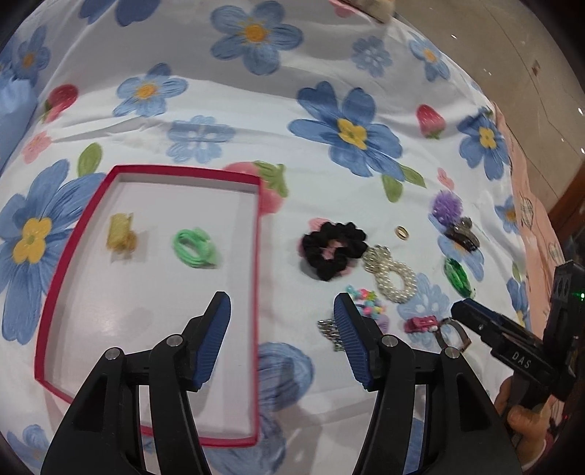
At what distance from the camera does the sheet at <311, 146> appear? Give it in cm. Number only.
36.4
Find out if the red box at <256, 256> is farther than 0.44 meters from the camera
Nope
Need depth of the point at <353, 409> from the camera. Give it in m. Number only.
0.154
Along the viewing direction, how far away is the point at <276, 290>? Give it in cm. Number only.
22.0
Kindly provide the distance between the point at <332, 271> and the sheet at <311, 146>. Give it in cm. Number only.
23.4
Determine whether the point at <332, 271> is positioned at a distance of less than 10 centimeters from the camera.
Nope
